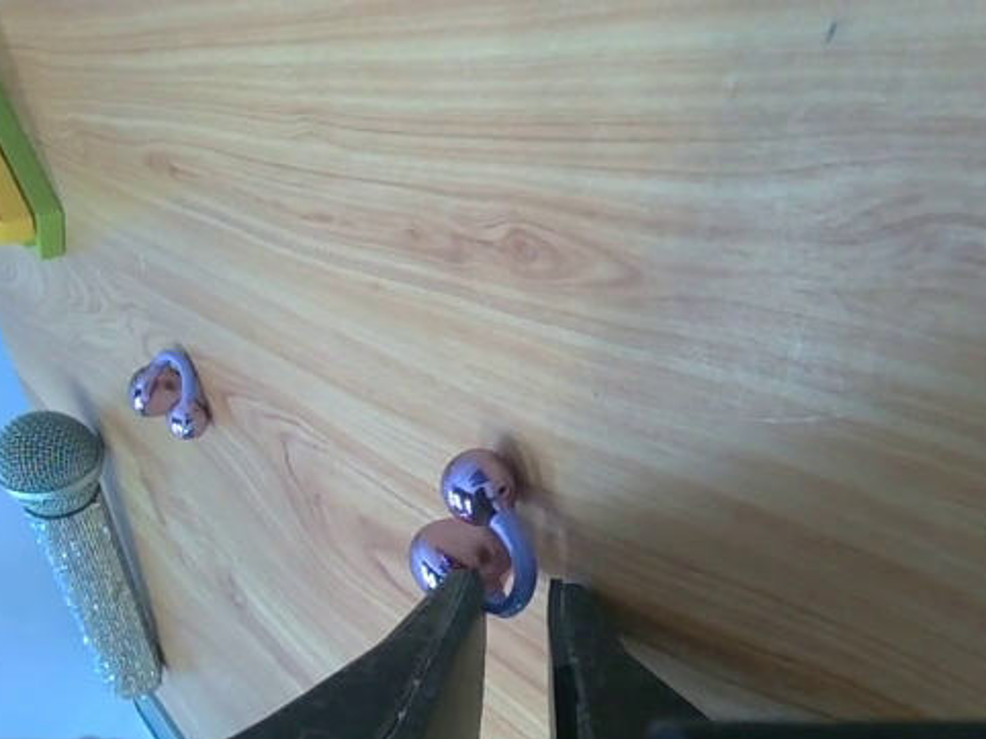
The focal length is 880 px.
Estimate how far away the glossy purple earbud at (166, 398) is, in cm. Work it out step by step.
True span ≈ 2.7 cm
Endpoints: (155, 358), (178, 437)
Apparent span = sqrt((178 - 155)^2 + (437 - 358)^2) = 82 px
Distance = focal length * true span / apparent span = 880 * 2.7 / 82 = 29.0 cm
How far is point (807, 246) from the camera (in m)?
0.090
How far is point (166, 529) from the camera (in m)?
0.412
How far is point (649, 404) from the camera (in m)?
0.118
